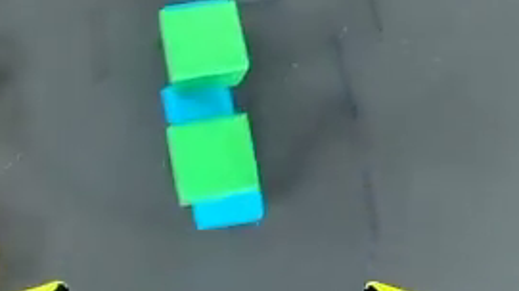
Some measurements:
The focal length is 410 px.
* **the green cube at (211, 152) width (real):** 3 centimeters
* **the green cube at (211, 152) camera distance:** 15 centimeters
